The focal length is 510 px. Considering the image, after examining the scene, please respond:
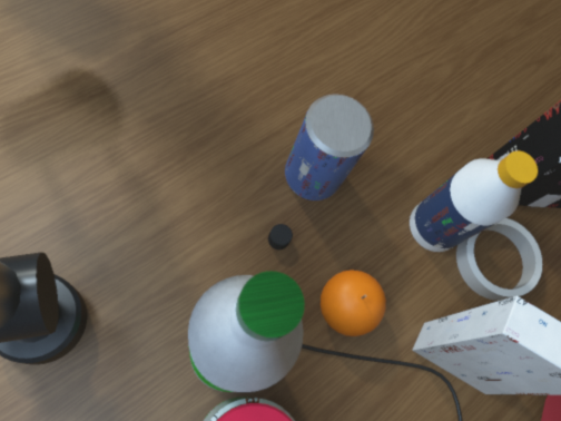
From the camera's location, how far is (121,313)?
1.654ft

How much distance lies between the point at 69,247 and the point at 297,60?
0.344m

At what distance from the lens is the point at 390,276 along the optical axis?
0.562 m

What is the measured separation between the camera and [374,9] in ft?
2.242

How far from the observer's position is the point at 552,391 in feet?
1.397

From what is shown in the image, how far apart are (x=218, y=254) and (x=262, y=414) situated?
0.196 m

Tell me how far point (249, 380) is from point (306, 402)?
0.217m

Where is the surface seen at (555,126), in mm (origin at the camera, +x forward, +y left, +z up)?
(512, -279, 85)

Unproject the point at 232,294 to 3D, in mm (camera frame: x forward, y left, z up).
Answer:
(304, 29, -50)

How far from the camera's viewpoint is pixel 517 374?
436 millimetres

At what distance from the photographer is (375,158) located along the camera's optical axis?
608mm

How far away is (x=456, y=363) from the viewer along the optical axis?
1.630 feet

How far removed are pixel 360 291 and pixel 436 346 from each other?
9.2 cm

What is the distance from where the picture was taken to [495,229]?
1.965 ft

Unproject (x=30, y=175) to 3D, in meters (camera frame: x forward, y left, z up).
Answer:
(0.536, 0.258, 0.036)

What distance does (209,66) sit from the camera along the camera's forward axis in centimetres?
61.4
